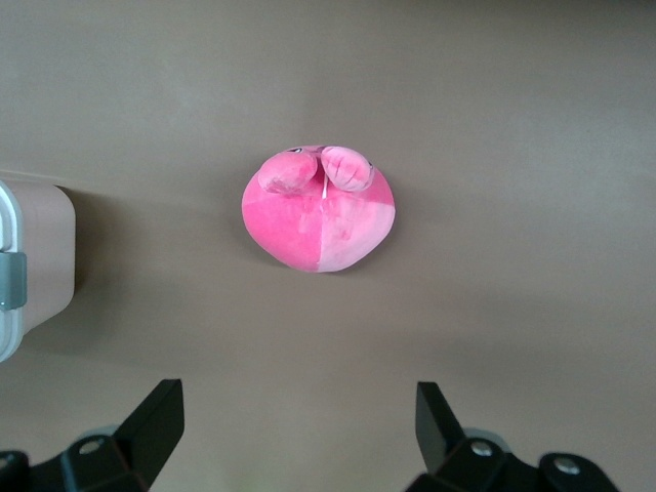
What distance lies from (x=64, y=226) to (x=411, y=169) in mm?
479

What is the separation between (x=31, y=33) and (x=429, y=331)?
0.69m

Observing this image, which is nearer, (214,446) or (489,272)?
(489,272)

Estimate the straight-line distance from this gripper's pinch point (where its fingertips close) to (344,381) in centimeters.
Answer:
46.8

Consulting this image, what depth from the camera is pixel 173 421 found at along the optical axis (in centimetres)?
15.3

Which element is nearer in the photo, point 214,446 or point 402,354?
point 402,354

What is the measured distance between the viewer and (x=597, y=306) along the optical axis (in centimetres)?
57.4

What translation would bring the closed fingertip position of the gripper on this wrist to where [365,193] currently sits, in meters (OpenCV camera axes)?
(0.049, -0.119, 0.269)

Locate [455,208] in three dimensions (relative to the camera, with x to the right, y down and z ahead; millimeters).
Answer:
(175, -55, 556)

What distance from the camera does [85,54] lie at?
0.54 metres

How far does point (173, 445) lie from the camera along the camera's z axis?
151mm

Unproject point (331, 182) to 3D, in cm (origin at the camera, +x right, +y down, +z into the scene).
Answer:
(0.1, -6.6, 40.8)

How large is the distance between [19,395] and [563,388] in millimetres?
851

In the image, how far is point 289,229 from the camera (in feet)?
1.44

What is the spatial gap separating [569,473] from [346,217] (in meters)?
0.35

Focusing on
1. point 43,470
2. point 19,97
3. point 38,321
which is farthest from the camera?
point 19,97

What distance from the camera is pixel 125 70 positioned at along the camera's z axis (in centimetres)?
53.7

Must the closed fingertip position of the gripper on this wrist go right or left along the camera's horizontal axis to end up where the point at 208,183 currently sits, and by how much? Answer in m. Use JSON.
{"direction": "left", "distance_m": 0.162}

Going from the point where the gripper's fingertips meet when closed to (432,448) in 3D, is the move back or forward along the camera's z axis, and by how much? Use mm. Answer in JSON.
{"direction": "back", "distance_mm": 30}

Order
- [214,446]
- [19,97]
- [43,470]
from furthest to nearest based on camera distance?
1. [214,446]
2. [19,97]
3. [43,470]

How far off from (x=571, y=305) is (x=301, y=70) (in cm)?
50.9

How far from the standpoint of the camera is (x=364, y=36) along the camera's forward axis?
52.0cm

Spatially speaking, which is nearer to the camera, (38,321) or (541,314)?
(38,321)

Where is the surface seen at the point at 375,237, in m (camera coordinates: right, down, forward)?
(0.054, -0.012, 0.477)

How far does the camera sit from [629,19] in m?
0.51

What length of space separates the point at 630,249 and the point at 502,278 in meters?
0.18

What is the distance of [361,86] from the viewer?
1.744 ft
